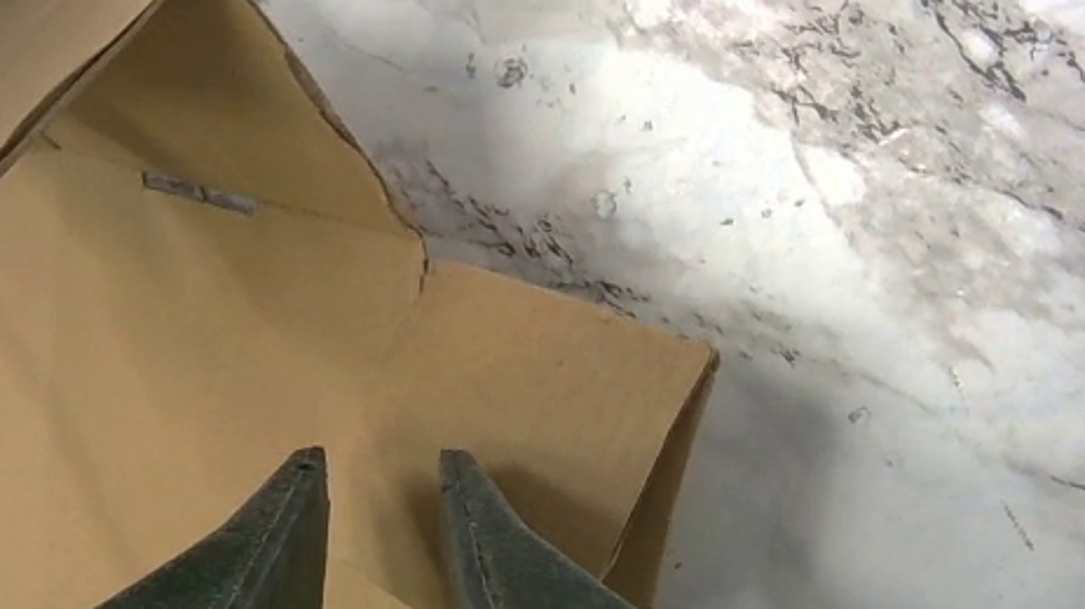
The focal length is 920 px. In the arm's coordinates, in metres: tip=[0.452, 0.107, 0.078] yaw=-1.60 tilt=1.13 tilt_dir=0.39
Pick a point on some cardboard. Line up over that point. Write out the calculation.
Cardboard: pixel (193, 291)
Spot straight below the gripper: (584, 462)
Gap right in the image ≈ -0.098 m
Gap up in the image ≈ 0.046 m
Image right, in the arm's axes = (cos(yaw), sin(yaw)) = (cos(-1.60), sin(-1.60)) = (-0.029, -1.000)
Image up, in the arm's axes = (-sin(yaw), cos(yaw)) = (1.000, -0.029)
Move = gap right · image right + gap up · image up = -0.098 · (-0.029, -1.000) + 0.046 · (1.000, -0.029) = (0.049, 0.097) m
Goal = tip + move = (0.452, 0.107) + (0.049, 0.097) = (0.501, 0.204) m
Length of the move = √(0.049² + 0.097²) = 0.109 m
Already lined up (within 0.02 m)? 0.109 ≥ 0.02, so no
